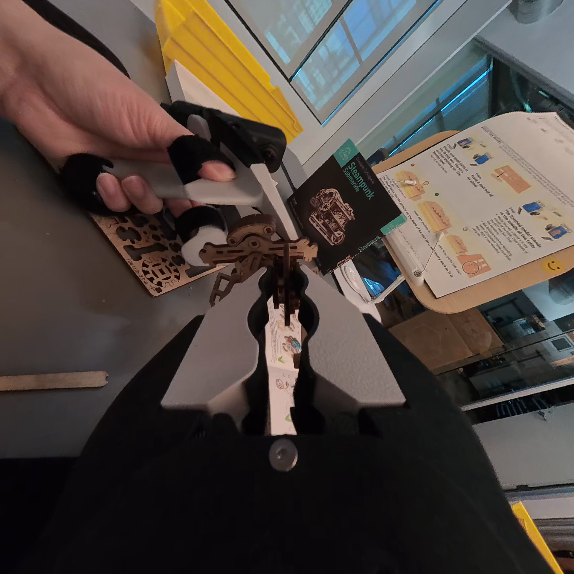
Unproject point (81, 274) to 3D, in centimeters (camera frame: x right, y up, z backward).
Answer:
(-13.5, 0.8, -15.8)

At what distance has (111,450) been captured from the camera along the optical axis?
54 mm

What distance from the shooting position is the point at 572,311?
3.803 m

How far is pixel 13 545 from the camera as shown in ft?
0.267

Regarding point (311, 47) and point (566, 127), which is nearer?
point (566, 127)

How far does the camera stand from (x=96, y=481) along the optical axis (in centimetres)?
4.9

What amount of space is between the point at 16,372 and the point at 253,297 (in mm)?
121

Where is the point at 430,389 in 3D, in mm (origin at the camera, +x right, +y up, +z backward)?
(40, -29, -67)

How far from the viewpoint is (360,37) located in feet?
8.360

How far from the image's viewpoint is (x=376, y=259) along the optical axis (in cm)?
462.8

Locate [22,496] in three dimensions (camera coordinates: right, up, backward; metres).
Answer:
(-0.097, -0.077, -0.088)

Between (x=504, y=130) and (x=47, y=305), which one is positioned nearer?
(x=47, y=305)

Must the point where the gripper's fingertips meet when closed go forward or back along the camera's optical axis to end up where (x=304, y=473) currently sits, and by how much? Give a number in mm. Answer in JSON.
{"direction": "back", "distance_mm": 106}

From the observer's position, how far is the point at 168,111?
21.1 centimetres

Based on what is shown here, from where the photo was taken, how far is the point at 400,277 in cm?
46.0

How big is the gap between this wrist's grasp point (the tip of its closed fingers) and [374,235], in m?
0.301

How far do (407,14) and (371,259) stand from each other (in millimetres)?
3037

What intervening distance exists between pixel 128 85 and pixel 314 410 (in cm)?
27.3

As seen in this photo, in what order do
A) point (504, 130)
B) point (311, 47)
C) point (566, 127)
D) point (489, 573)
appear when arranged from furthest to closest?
point (311, 47) > point (566, 127) > point (504, 130) > point (489, 573)

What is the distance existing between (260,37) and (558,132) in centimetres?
288.3

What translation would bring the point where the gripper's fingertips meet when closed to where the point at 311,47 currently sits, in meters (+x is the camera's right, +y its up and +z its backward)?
(0.260, 2.460, -2.335)

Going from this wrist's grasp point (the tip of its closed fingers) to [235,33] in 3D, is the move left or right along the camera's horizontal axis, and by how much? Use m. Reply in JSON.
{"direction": "left", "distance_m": 0.463}

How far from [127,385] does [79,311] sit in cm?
11.3

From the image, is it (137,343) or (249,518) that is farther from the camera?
(137,343)

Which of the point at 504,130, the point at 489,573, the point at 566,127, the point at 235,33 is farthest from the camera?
the point at 235,33

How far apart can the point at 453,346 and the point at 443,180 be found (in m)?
2.378

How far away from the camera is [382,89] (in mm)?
2951
